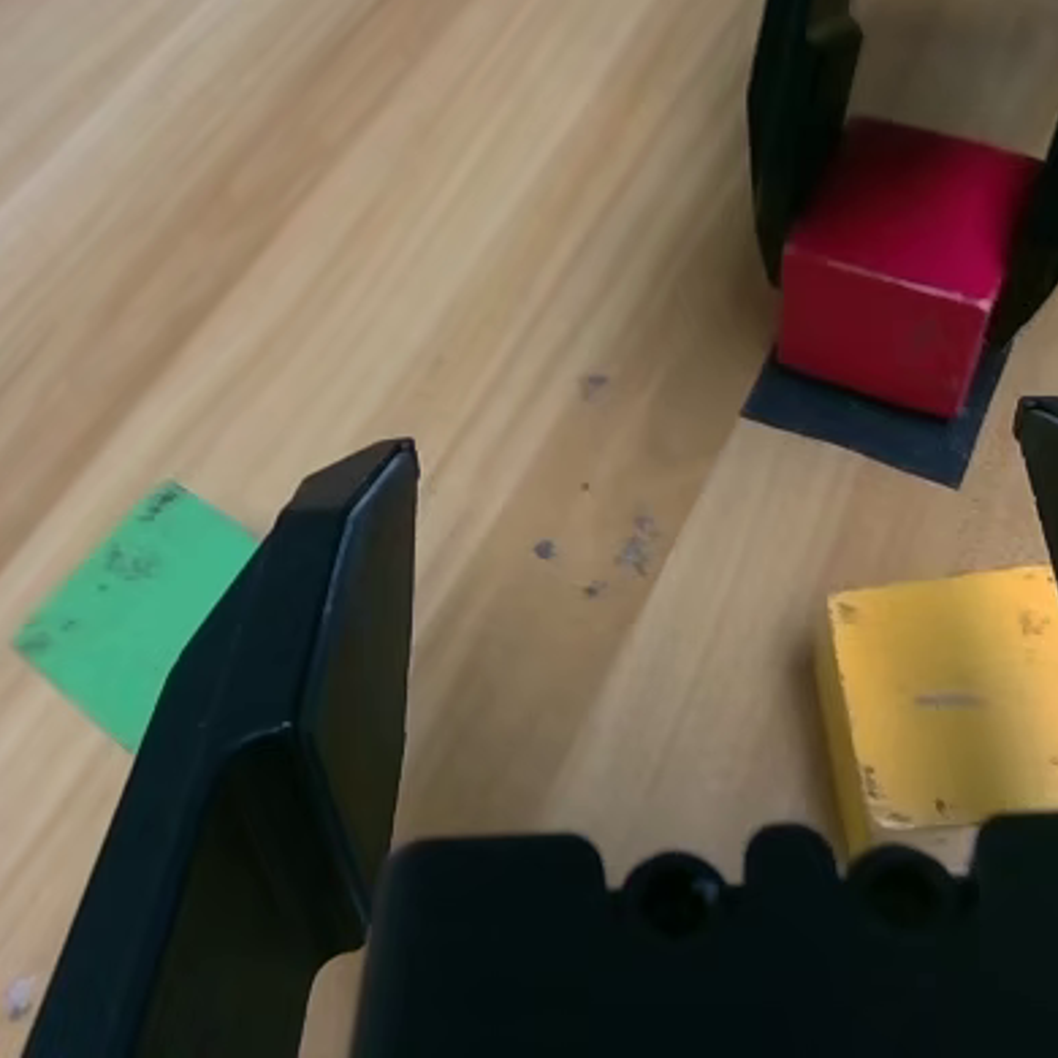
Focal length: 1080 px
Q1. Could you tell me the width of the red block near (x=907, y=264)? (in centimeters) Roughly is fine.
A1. 4 cm

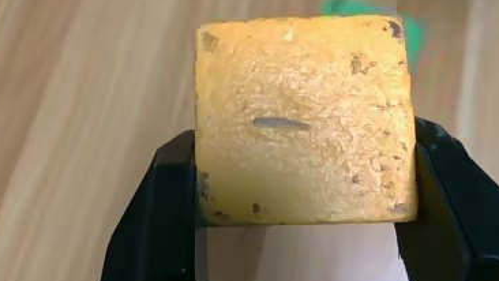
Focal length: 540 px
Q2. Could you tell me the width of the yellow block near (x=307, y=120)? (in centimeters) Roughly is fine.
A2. 4 cm

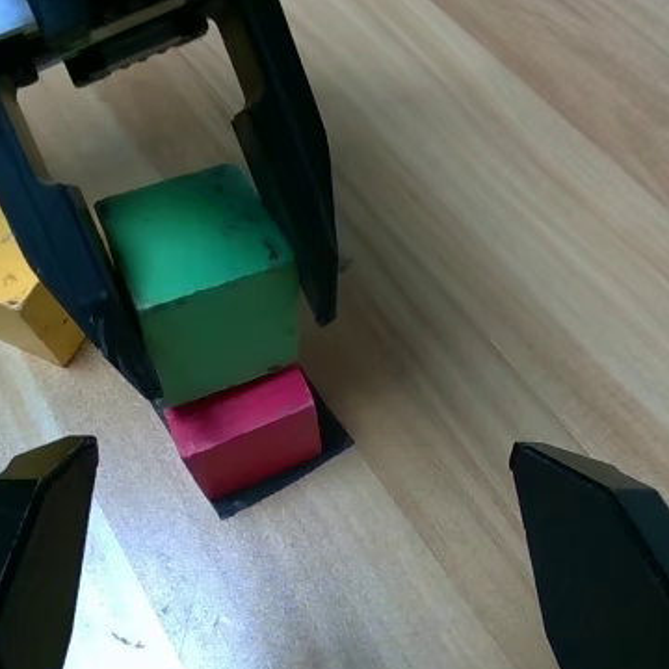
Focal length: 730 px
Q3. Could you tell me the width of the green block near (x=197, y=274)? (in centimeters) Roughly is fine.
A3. 4 cm

